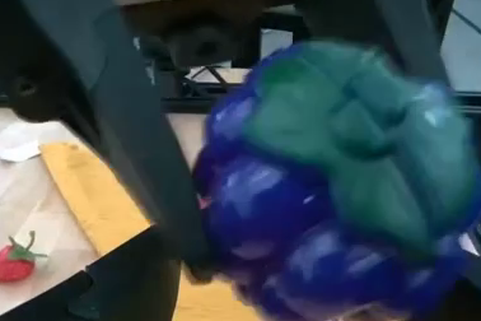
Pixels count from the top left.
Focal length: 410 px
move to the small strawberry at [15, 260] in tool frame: 0.215 m to the left, 0.148 m down, 0.217 m forward
